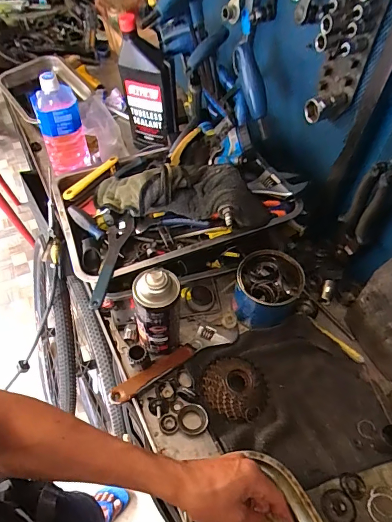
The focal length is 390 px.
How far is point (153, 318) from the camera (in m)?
0.544
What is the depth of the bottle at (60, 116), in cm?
75.3
